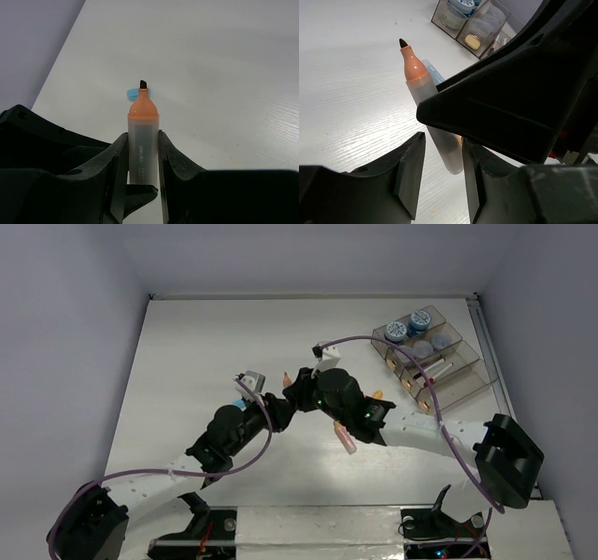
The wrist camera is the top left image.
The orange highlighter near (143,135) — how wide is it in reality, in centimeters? Close to 2.2 cm.
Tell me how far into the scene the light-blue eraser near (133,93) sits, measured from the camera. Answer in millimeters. About 365 mm from the camera.
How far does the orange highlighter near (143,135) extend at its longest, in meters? 0.080 m end to end.
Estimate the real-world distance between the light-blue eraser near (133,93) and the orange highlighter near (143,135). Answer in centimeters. They're about 23.8 cm apart.
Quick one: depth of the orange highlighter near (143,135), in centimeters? That's 13.4 cm.
